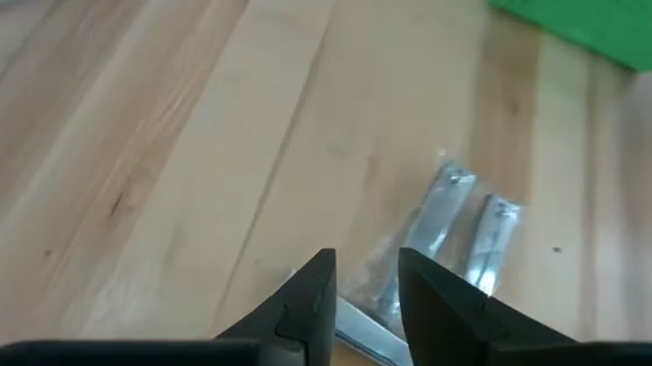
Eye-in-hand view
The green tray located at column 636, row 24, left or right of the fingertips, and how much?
0.17m right or so.

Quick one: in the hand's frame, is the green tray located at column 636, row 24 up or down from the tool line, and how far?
0.08m up in the tool frame.

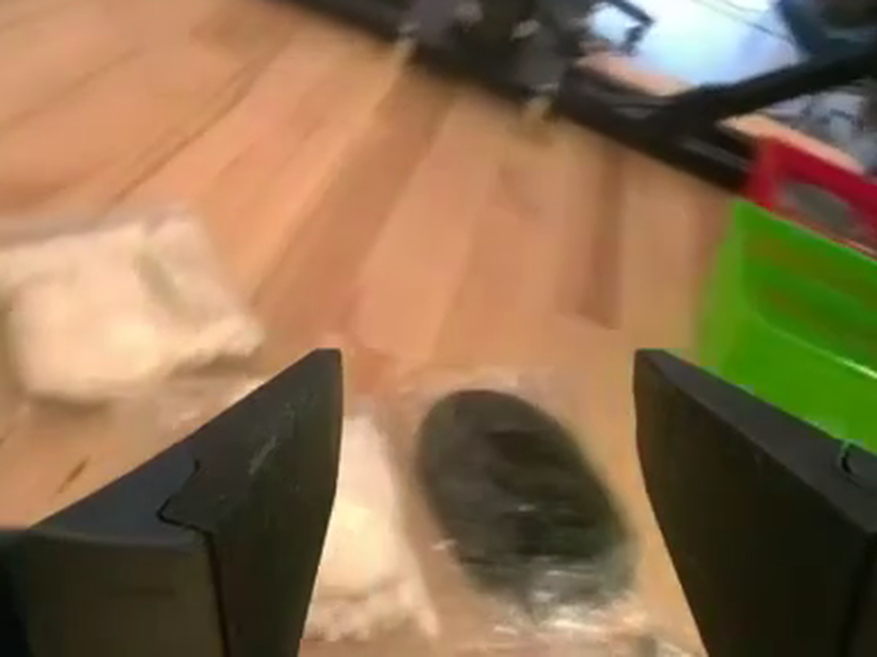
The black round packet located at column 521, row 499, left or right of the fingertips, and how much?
0.02m right or so.

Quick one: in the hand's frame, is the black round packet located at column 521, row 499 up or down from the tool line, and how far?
0.13m down in the tool frame.

